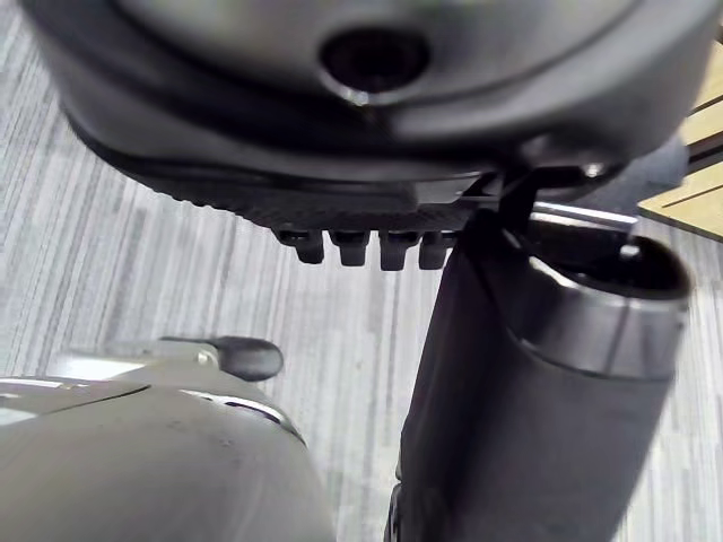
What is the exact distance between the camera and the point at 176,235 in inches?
21.56

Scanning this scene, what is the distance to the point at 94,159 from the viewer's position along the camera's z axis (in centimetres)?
51.8

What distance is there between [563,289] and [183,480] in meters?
0.12

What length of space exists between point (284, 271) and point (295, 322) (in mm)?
93

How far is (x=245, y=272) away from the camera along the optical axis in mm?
578

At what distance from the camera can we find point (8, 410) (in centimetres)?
10.4

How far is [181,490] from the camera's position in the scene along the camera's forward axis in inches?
4.98

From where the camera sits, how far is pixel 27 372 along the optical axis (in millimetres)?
477

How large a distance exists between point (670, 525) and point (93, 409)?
1.35 m

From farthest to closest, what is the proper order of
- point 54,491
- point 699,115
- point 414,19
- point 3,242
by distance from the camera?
point 699,115, point 3,242, point 54,491, point 414,19

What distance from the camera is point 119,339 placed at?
51.5 cm

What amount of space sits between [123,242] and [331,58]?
0.62 m

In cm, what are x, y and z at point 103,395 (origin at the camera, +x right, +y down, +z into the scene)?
(-10.0, 3.9, 12.4)

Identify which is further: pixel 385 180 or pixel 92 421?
pixel 92 421

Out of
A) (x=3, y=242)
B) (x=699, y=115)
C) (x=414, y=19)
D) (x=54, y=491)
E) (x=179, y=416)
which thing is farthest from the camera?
(x=699, y=115)

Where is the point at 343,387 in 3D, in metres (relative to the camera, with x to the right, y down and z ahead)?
(-0.058, 0.182, 0.623)

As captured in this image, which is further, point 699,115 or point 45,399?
point 699,115

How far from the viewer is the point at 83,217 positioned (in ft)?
1.67

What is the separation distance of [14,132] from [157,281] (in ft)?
0.98

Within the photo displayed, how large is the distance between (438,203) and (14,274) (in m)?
0.68

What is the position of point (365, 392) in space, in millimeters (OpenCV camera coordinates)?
(-19, 194, 636)

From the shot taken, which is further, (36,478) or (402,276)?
(402,276)

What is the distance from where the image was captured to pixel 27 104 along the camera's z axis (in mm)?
492
